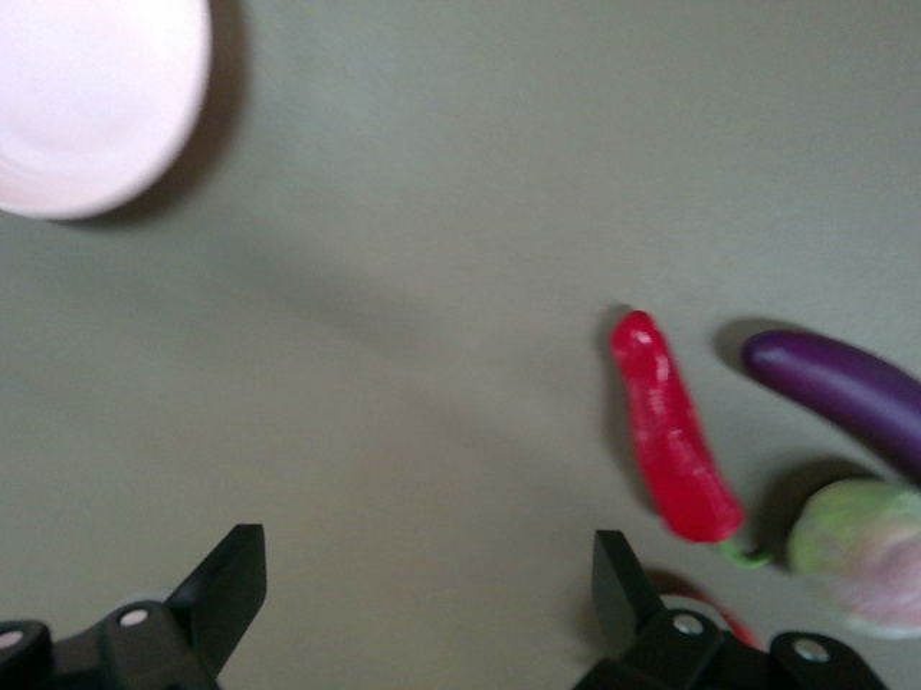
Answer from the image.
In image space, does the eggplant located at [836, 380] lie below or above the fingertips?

above

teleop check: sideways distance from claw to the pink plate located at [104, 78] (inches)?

left: 7.3 inches

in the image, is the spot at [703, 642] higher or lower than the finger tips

lower

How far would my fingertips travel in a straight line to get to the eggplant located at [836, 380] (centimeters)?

23.5 centimeters

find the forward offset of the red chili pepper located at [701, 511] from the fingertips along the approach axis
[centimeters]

12.8 centimeters

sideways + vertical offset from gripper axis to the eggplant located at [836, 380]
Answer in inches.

right: 7.8 inches, then up: 1.5 inches

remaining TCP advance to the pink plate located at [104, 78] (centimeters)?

15.5 centimeters

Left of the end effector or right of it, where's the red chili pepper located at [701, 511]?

right

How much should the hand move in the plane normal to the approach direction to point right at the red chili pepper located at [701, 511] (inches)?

right: 5.3 inches, then down: 1.3 inches

